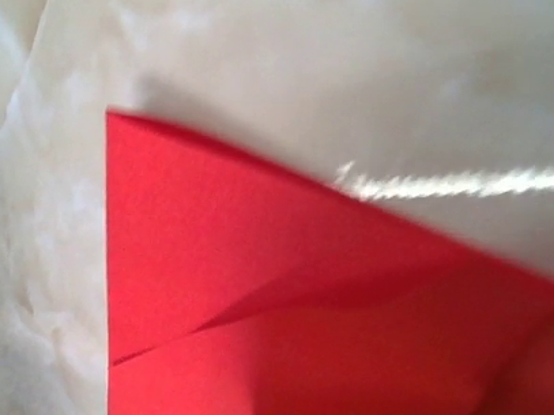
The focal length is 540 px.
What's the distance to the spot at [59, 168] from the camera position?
approx. 12.9 centimetres

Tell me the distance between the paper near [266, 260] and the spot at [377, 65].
approx. 3.2 centimetres

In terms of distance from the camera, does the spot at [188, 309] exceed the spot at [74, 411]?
no

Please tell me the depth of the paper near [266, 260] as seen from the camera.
approx. 8.2 centimetres

